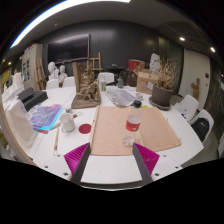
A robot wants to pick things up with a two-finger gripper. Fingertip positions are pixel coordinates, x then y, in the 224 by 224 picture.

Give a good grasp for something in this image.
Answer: [[129, 107], [142, 111]]

